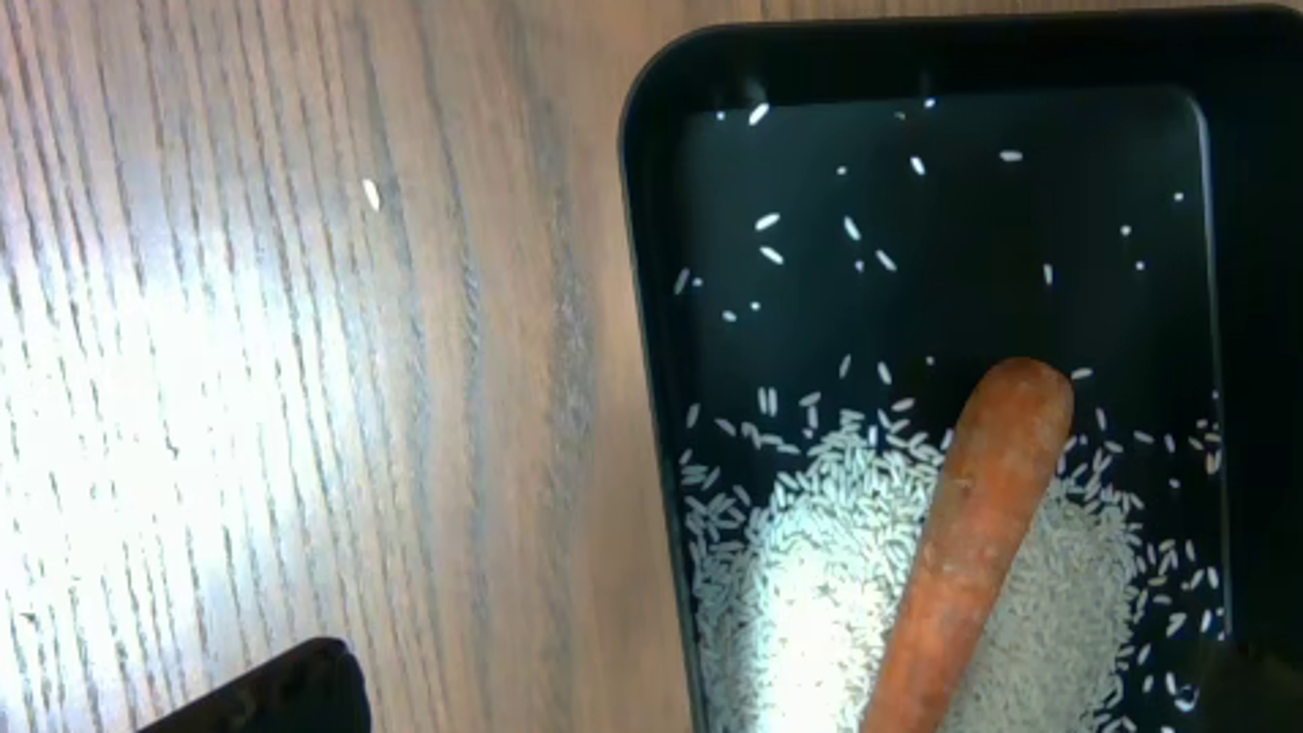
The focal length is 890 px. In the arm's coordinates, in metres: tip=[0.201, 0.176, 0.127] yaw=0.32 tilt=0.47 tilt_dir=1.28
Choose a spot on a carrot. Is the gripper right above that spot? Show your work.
Carrot: pixel (1015, 426)
Going straight down, the gripper lands at: (619, 458)
Gap right in the picture ≈ 0.094 m
Gap up in the picture ≈ 0.011 m
Picture right, in the arm's axes = (cos(yaw), sin(yaw)) = (cos(0.32), sin(0.32)) = (0.949, 0.315)
Picture up, in the arm's axes = (-sin(yaw), cos(yaw)) = (-0.315, 0.949)
Move = gap right · picture right + gap up · picture up = 0.094 · (0.949, 0.315) + 0.011 · (-0.315, 0.949) = (0.086, 0.040) m
New position = tip + move = (0.201, 0.176) + (0.086, 0.040) = (0.287, 0.216) m
Length of the move = √(0.086² + 0.040²) = 0.095 m
Lined up (within 0.02 m)? 0.095 ≥ 0.02, so no
